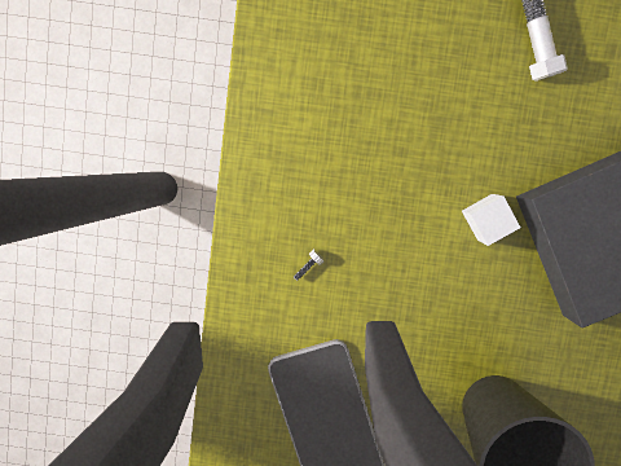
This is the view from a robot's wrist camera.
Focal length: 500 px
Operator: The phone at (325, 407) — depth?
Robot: 44.7 centimeters
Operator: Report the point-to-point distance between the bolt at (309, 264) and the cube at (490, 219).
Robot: 15.4 centimeters
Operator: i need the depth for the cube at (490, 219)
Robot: 39.5 centimeters
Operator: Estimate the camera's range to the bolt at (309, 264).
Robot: 42.8 centimeters
